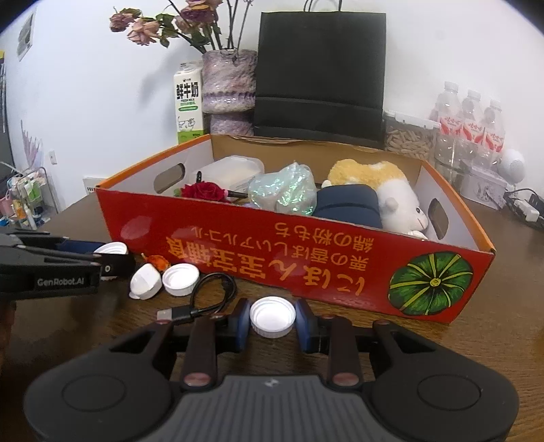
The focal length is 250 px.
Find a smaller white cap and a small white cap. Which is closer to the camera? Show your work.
Smaller white cap: pixel (146, 284), depth ≈ 17.9 cm
Small white cap: pixel (272, 315), depth ≈ 13.6 cm
Compare the depths: 13.6 < 17.9
Closer: small white cap
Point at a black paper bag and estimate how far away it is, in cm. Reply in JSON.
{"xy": [322, 63], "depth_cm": 38.0}
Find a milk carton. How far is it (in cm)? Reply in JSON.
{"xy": [187, 80], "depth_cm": 49.2}
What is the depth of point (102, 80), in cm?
65.8
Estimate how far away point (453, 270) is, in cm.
13.1
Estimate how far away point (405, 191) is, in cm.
24.9
